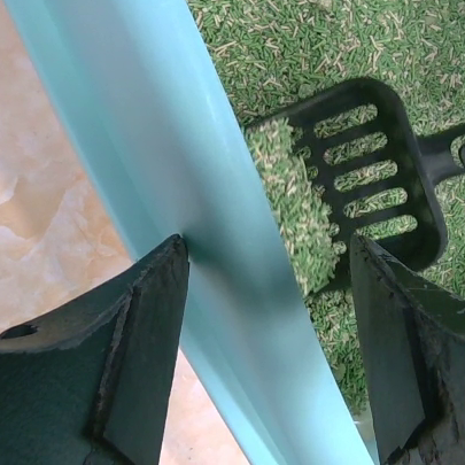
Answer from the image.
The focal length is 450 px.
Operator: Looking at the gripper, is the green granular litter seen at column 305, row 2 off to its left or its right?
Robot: The green granular litter seen at column 305, row 2? right.
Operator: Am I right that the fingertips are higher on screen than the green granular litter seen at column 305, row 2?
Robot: No.
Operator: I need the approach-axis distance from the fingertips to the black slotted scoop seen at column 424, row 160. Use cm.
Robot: 6.6 centimetres along the approach axis.
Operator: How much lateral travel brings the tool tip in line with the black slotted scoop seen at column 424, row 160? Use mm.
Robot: 72 millimetres to the right, more or less.
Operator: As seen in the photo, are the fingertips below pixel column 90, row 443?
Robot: No.
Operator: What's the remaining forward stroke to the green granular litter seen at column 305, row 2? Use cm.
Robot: That'd be 17.9 centimetres.
